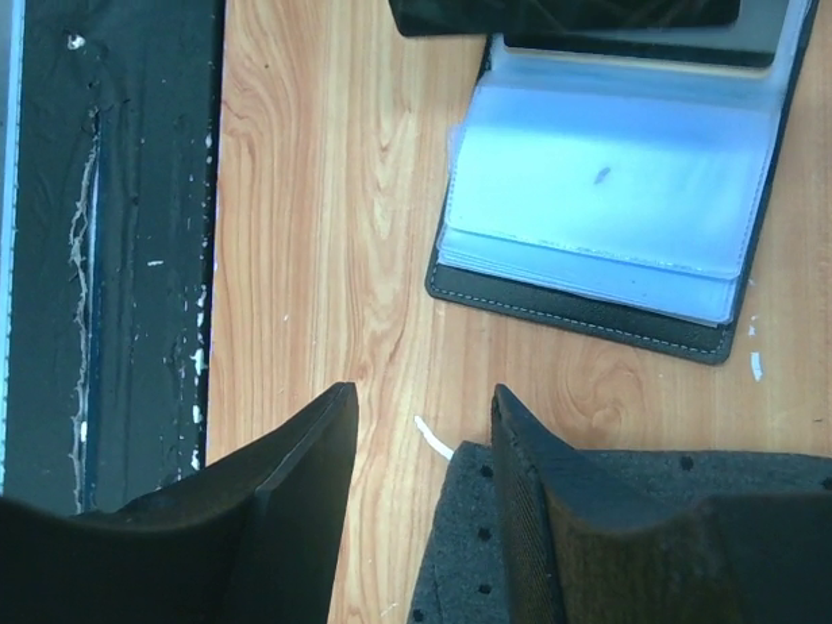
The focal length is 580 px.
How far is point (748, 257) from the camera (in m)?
0.17
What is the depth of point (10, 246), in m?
0.29
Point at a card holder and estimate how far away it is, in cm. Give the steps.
Location: (616, 151)
Opposite edges: (470, 110), (770, 184)
Span in pixels = sqrt((770 - 470)^2 + (184 - 110)^2) = 309 px
Real span: about 9.6 cm
Distance from the camera = focal length * real span / span in pixels = 580 * 9.6 / 309 = 18.0 cm
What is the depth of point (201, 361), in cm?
25.4
